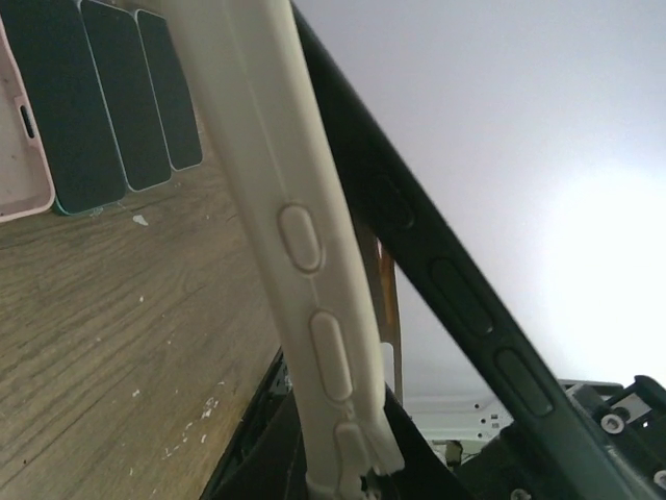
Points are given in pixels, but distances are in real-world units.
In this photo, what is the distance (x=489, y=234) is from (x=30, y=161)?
2.369ft

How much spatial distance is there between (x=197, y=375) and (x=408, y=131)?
0.553m

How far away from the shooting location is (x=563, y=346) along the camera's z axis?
2.712 ft

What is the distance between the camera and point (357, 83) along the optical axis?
73.9cm

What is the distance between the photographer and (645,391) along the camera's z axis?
16.8cm

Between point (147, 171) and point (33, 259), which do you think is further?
point (147, 171)

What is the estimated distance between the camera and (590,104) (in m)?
0.695

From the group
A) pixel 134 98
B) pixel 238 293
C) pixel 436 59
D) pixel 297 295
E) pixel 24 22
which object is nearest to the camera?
pixel 297 295

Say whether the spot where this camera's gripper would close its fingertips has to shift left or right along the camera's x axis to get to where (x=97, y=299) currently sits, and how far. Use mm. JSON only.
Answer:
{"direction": "left", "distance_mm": 181}

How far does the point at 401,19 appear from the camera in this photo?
700mm

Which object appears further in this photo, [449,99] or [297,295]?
[449,99]

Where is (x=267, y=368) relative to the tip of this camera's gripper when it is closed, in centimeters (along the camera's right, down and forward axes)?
(-11.0, 14.6, 54.8)

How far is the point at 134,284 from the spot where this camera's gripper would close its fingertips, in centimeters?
30.5

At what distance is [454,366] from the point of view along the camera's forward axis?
879 mm

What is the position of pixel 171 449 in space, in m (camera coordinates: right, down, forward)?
(-0.155, 0.183, 0.378)

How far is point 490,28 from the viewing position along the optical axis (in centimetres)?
68.5

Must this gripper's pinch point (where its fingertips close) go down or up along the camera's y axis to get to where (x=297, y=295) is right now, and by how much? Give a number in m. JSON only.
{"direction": "up", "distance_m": 0.029}

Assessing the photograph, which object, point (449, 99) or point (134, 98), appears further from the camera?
point (449, 99)

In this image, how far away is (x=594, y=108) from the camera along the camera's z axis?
0.696 meters

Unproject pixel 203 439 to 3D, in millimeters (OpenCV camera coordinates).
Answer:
(-144, 199, 436)

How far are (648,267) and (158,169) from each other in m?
0.845

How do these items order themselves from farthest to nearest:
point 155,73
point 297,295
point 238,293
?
point 238,293 → point 155,73 → point 297,295

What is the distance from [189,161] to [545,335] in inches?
29.58

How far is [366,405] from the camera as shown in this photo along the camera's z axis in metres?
0.065

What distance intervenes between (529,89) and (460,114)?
0.395 ft

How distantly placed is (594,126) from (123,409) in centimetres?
80.6

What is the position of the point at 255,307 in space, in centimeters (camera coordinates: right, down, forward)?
(-12.2, 8.1, 60.7)
